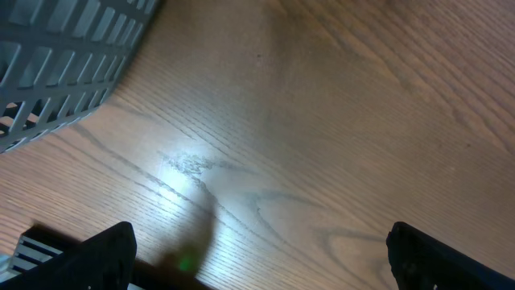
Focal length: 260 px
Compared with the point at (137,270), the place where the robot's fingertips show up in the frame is higher.
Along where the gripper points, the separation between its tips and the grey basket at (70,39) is 10 cm.
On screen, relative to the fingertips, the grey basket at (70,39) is higher.
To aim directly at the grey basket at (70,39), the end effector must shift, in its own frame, up.
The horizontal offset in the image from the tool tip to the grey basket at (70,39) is 12 cm to the left.
